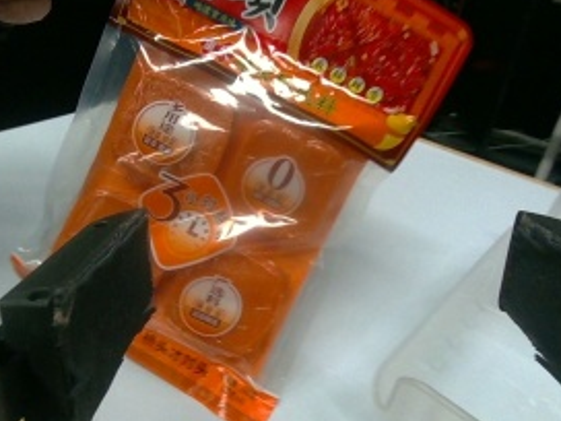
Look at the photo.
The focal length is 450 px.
<question>Which has the larger distance to the camera, pixel (x=366, y=60) or pixel (x=463, y=368)? Tell me briefly.</question>
<answer>Farther: pixel (x=463, y=368)</answer>
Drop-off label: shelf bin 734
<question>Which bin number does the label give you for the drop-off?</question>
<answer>Bin 734</answer>
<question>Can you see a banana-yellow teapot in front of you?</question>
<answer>No, there's no teapot</answer>
<question>what is distance of the bag at (x=258, y=174) to the camera
Answer in a sentence.</question>
<answer>It's 10.1 inches away.</answer>
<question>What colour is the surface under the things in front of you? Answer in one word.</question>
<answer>White</answer>
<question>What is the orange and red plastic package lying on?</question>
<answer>A white surface</answer>
